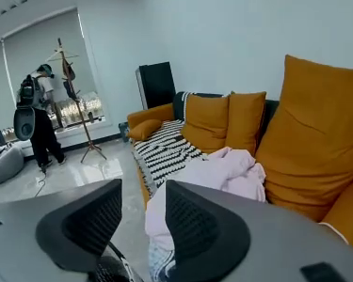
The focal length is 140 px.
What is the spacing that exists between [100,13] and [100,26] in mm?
246

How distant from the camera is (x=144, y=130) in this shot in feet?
3.76

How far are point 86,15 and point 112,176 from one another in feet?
8.22

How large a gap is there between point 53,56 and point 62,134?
1361 mm

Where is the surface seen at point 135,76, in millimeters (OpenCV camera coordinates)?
(-653, -1052, 2087)

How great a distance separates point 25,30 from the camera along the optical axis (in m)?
1.11

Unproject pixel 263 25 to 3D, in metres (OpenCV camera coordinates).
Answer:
(0.423, -0.479, 0.487)

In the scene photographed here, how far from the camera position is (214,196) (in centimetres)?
8.4

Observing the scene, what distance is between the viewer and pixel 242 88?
0.79 metres

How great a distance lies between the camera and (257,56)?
60.1 cm

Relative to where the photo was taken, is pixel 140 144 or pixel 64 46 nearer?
pixel 140 144

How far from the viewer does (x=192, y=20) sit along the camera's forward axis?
0.88m

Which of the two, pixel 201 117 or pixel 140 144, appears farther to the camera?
pixel 140 144

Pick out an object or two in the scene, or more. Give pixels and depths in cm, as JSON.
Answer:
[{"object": "person", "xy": [38, 124], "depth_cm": 136.7}]

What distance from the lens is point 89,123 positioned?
2149mm

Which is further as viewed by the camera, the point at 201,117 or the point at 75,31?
the point at 75,31

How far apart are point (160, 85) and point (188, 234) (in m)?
1.75

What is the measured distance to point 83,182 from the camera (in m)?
1.31
